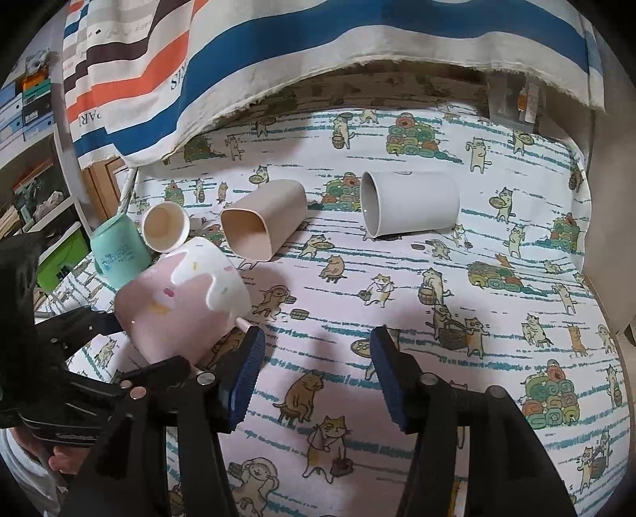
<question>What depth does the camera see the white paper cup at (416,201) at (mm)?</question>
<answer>The depth is 249 millimetres.</answer>
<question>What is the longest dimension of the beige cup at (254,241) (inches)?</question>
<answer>Maybe 4.6 inches.</answer>
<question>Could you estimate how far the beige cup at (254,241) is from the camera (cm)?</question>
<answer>31.3 centimetres, roughly.</answer>
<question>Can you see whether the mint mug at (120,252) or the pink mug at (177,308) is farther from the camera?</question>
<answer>The mint mug is further.</answer>
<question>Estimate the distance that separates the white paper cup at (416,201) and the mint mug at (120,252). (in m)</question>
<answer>Looks like 0.390 metres.</answer>
